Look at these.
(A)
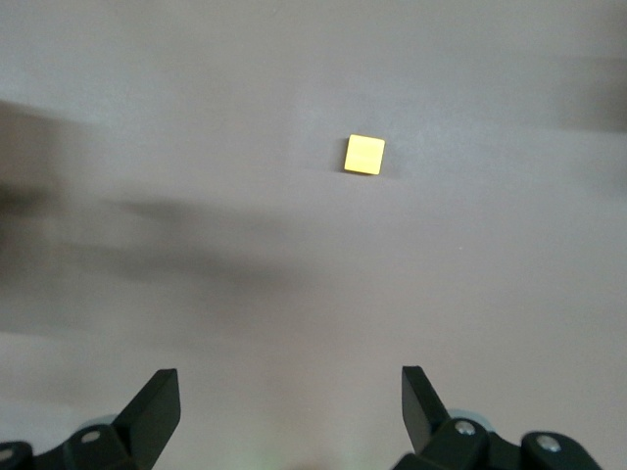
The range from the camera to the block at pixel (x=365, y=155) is 0.537m.
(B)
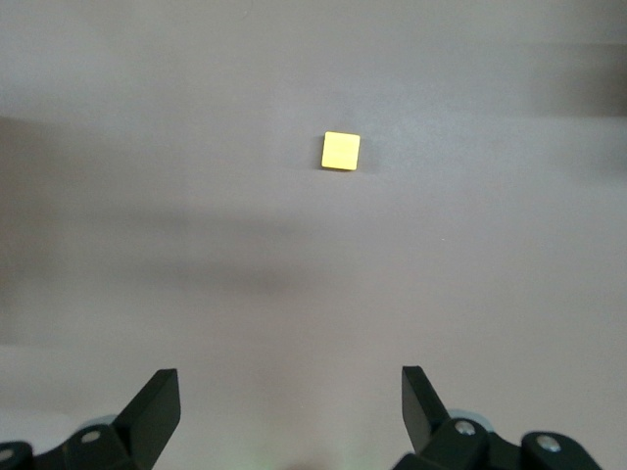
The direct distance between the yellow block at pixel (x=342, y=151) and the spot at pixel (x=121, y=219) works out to 0.379m.
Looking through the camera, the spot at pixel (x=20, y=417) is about 0.698m away.
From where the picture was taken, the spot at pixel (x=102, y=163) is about 0.607m away.
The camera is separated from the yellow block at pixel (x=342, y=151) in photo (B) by 0.541m.
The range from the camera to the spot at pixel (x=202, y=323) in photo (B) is 0.646m.
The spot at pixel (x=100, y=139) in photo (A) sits 0.597m from the camera.
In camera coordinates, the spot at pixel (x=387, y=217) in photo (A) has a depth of 0.595m.
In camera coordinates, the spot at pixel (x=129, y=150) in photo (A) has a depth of 0.598m.
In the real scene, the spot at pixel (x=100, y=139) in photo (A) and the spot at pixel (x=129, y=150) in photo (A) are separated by 0.050m, point to point.
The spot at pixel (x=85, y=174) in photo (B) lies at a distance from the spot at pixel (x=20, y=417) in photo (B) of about 0.479m.
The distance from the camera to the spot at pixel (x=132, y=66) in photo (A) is 0.575m.
